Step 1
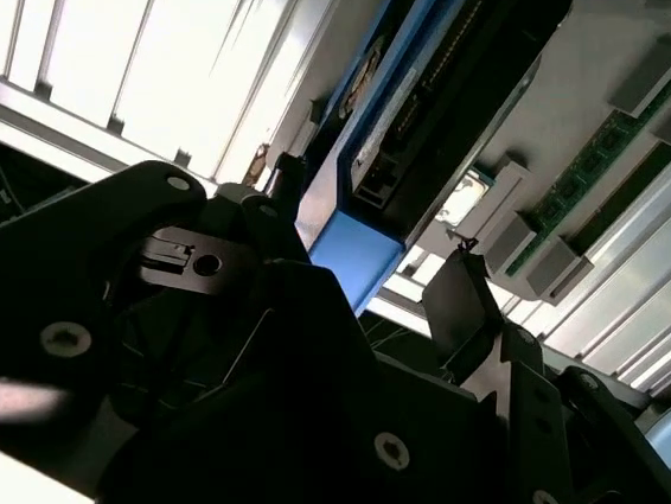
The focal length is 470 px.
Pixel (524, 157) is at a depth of 27 cm.
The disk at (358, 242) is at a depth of 12 cm.
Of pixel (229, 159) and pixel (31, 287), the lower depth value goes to pixel (31, 287).
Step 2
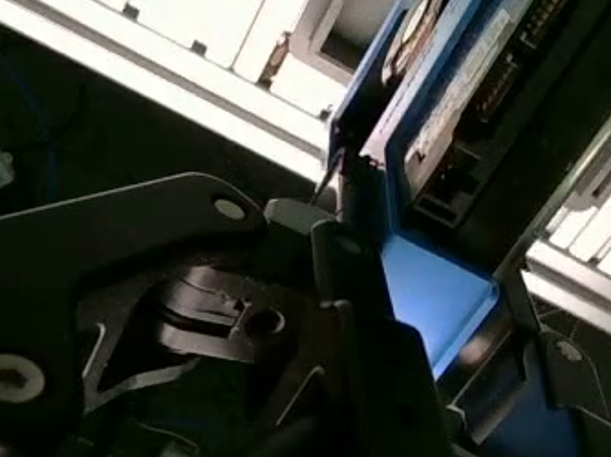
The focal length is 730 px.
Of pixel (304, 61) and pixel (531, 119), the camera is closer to pixel (531, 119).
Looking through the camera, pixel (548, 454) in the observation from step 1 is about 8 cm away.
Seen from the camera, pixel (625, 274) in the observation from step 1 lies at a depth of 32 cm.
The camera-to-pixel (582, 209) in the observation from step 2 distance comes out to 44 cm.
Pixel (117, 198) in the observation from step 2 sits 10 cm from the camera.
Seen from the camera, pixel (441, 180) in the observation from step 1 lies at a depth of 12 cm.
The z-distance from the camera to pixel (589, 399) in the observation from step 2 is 11 cm.
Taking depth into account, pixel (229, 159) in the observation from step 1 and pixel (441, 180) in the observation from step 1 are 18 cm apart.
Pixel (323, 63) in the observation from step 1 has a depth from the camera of 24 cm.
